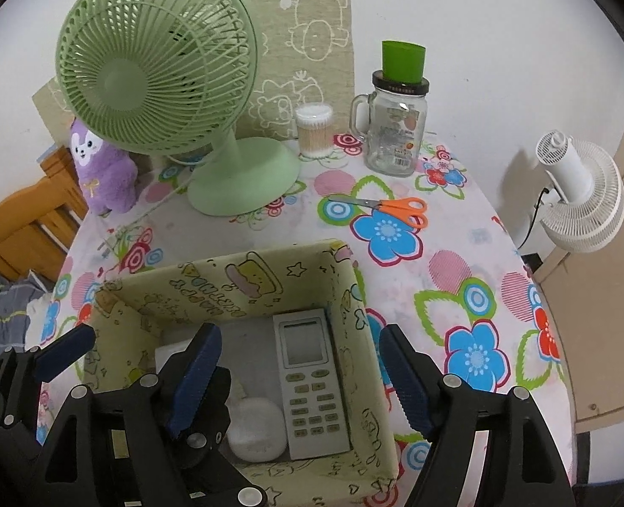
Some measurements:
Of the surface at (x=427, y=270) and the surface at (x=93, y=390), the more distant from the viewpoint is the surface at (x=427, y=270).
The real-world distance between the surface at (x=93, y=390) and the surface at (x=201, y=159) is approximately 373 millimetres.
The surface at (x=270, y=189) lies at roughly 334 millimetres from the camera.
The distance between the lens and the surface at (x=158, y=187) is 386 millimetres.
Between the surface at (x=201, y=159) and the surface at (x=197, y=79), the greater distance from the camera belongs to the surface at (x=201, y=159).
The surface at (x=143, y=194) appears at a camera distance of 381 millimetres.
